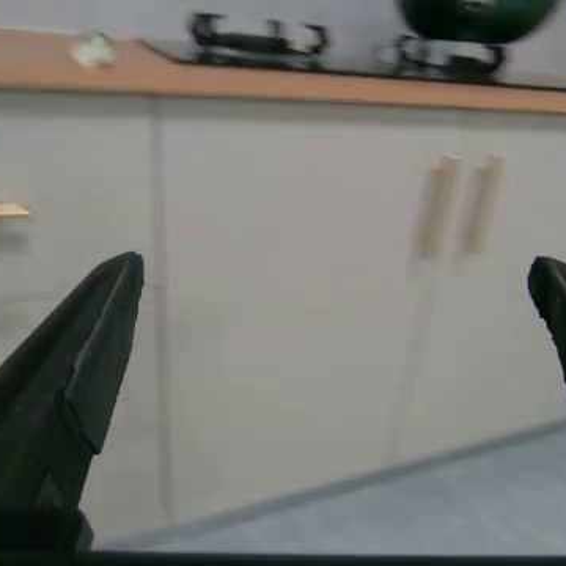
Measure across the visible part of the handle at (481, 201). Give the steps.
Actual size ≈ 16.9 cm
Opposite edges: (468, 252), (493, 155)
Size in pixels = √((493 − 468)² + (252 − 155)²) = 100 px
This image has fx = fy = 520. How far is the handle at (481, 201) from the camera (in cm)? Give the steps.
Depth = focal length × actual size ÷ size in pixels = 520 × 16.9 ÷ 100 = 87.9 cm
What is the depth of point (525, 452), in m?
1.199
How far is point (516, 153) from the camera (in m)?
0.816
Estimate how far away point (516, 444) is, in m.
1.215
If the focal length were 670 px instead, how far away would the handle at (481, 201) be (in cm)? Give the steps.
Depth = focal length × actual size ÷ size in pixels = 670 × 16.9 ÷ 100 = 113.2 cm
